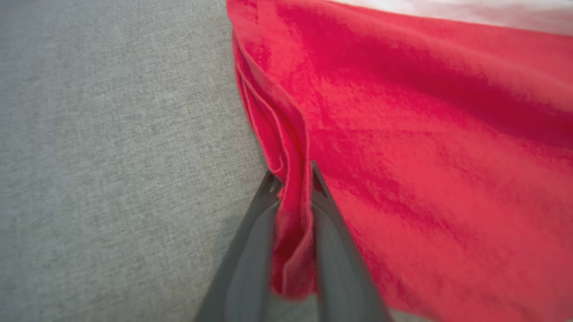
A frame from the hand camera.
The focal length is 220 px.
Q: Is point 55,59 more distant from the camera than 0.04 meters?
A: Yes.
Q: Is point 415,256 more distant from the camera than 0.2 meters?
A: No.
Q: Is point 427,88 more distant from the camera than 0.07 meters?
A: Yes.
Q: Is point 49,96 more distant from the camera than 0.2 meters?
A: No.
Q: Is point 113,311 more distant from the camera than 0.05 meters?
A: Yes.
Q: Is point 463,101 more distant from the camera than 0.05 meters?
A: Yes.
